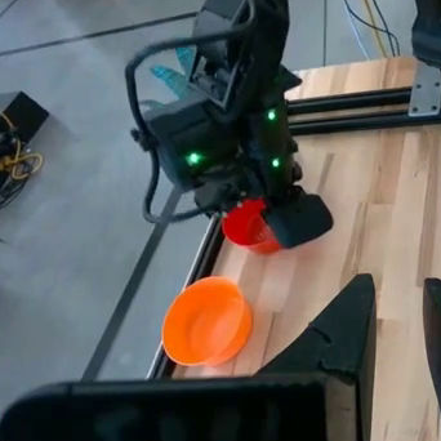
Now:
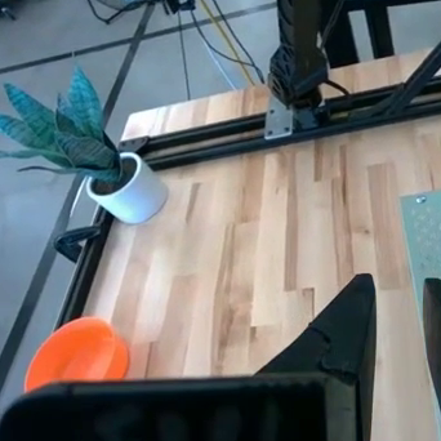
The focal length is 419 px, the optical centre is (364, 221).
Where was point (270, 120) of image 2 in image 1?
[415, 96]
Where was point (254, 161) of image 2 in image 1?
[393, 138]
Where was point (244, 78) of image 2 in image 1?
[376, 46]
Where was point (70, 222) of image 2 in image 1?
hidden
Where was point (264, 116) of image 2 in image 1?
[410, 91]
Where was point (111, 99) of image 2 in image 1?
hidden
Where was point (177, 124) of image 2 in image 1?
[315, 90]
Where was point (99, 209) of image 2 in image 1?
hidden
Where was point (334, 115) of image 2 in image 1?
out of view
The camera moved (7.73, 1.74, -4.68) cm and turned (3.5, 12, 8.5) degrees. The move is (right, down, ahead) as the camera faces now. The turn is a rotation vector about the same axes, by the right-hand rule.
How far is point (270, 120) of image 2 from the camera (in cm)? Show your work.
Match in image 1: (415, 96)
Lens distortion: small
Corrected for the turn = (415, 96) rotated by (-3.5, -12, -8.5) degrees = (310, 124)
Disparity in x = 310 - 270 = 40 px
Pixels from centre = 310 - 364 = -54 px
Depth = (focal length × move right - pixels from centre × move ahead) / disparity = (419 × 7.73 - (-54) × (-4.68)) / 40 = (3238.87 - 252.72) / 40 = 2986.15 / 40 = 74.7 cm
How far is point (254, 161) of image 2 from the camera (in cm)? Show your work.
Match in image 1: (393, 138)
Lens distortion: small
Corrected for the turn = (393, 138) rotated by (-3.5, -12, -8.5) degrees = (294, 167)
Disparity in x = 294 - 254 = 40 px
Pixels from centre = 294 - 364 = -70 px
Depth = (focal length × move right - pixels from centre × move ahead) / disparity = (419 × 7.73 - (-70) × (-4.68)) / 40 = (3238.87 - 327.6) / 40 = 2911.27 / 40 = 72.8 cm
